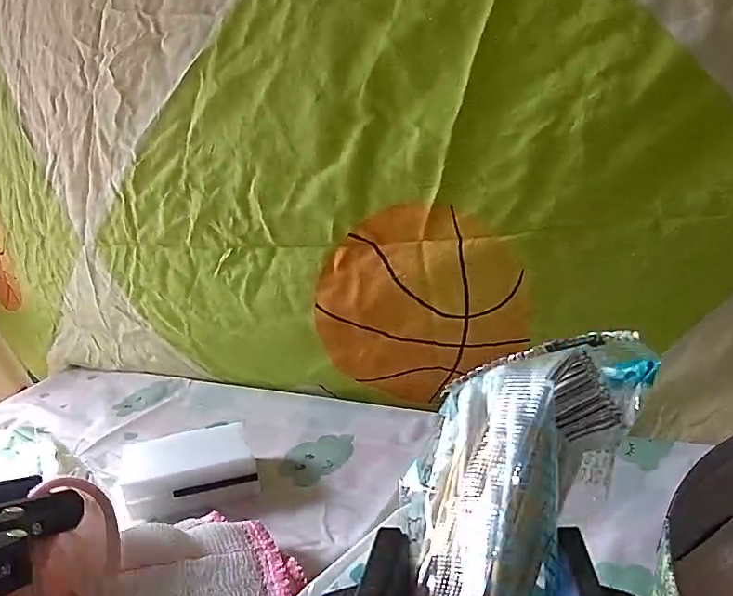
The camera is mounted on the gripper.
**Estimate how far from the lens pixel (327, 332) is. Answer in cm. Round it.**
40

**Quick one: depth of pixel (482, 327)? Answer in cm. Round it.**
35

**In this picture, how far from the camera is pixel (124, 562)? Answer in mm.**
222

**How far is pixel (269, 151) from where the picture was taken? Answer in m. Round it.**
0.37

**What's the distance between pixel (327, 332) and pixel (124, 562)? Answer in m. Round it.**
0.21

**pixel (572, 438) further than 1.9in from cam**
Yes.

